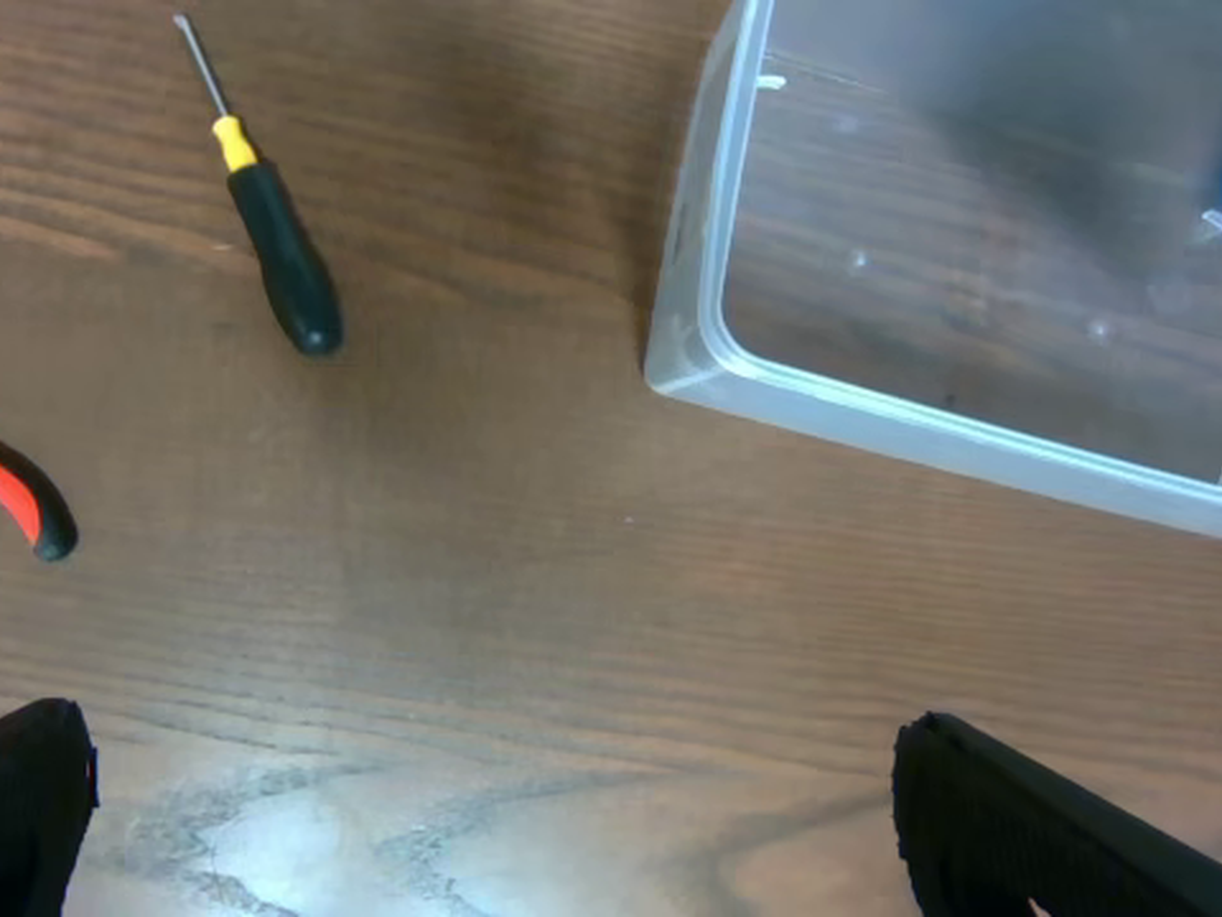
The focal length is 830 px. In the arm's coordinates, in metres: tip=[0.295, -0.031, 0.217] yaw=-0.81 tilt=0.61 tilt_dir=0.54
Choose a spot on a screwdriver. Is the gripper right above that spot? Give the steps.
Screwdriver: pixel (296, 278)
Spot straight below the gripper: (404, 627)
Gap right in the image ≈ -0.045 m
Gap up in the image ≈ 0.130 m
Image right, in the arm's axes = (cos(yaw), sin(yaw)) = (cos(-0.81), sin(-0.81)) = (0.689, -0.724)
Image up, in the arm's axes = (-sin(yaw), cos(yaw)) = (0.724, 0.689)
Move = gap right · image right + gap up · image up = -0.045 · (0.689, -0.724) + 0.130 · (0.724, 0.689) = (0.063, 0.122) m
New position = tip + move = (0.295, -0.031) + (0.063, 0.122) = (0.358, 0.091) m
Distance to move = √(0.063² + 0.122²) = 0.137 m
Lined up (within 0.02 m)? 0.137 ≥ 0.02, so no
